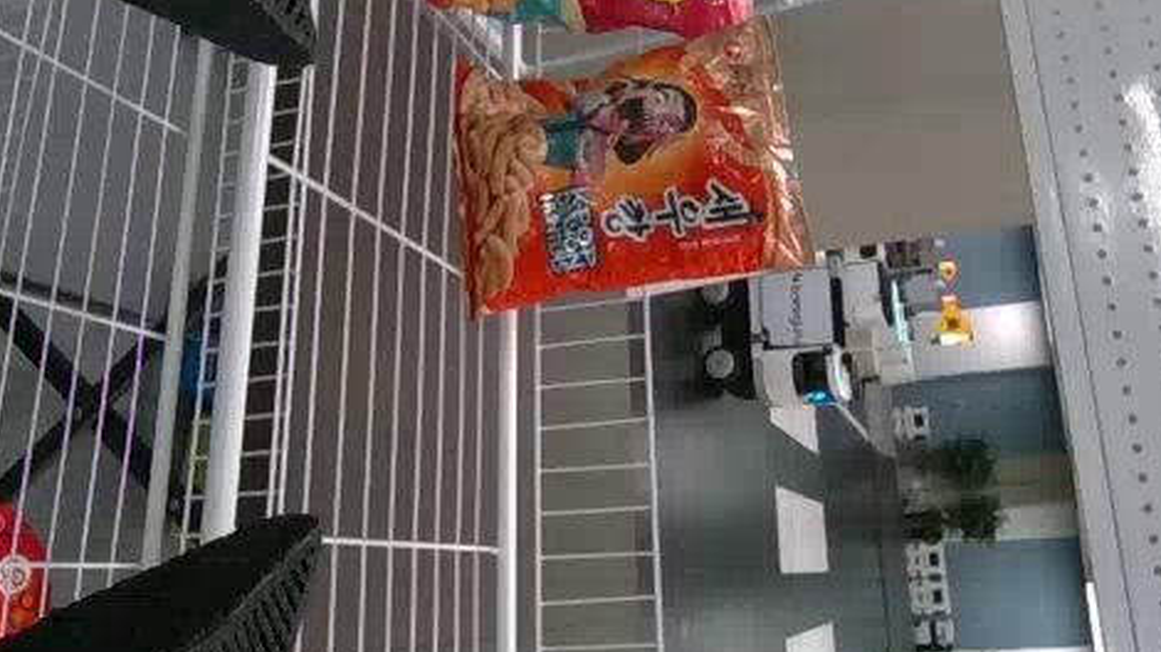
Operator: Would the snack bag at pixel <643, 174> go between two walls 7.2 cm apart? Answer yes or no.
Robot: No
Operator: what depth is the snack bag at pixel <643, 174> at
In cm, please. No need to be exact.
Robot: Its depth is about 60 cm.
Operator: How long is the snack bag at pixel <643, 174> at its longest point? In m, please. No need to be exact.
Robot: I make the snack bag at pixel <643, 174> about 0.21 m.
